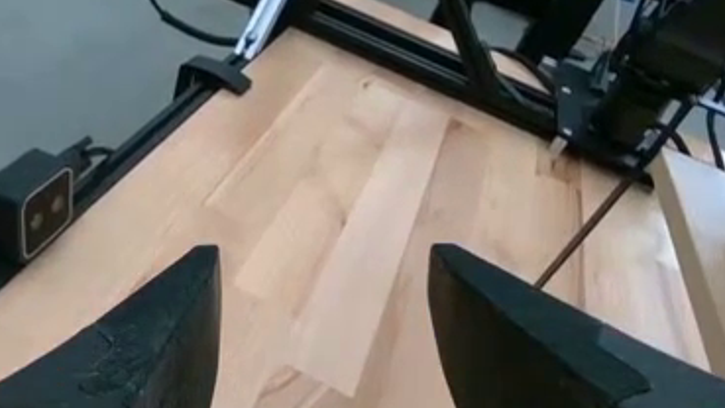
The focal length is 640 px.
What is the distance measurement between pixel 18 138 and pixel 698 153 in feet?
4.805

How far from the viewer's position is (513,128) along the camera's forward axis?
68.8 centimetres

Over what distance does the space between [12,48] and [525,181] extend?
69.05 inches

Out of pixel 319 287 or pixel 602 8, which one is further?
pixel 602 8

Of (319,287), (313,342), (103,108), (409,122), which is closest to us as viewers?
(313,342)

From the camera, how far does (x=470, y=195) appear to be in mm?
562

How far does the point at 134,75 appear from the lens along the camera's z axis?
1.924 metres

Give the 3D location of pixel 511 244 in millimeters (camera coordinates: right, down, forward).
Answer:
(115, 31, 532)

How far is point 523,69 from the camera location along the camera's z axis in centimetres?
82.3

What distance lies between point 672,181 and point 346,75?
354 mm

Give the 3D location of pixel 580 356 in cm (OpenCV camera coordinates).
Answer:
(2.3, 1.6, 7.4)

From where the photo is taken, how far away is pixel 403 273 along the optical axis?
1.499ft

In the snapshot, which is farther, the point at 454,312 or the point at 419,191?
the point at 419,191

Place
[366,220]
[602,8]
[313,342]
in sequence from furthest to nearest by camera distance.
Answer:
[602,8]
[366,220]
[313,342]

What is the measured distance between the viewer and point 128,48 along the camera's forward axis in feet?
6.656

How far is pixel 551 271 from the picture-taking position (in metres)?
0.506

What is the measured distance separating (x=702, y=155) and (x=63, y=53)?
1752 millimetres

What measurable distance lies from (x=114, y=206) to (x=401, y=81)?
1.208ft

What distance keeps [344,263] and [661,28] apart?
1.237 feet

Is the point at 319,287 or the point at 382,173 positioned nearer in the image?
the point at 319,287

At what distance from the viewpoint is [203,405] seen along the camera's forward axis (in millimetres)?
89

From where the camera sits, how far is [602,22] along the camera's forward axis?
96.4 cm

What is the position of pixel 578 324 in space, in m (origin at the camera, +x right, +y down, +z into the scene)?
(0.025, 0.014, 0.081)
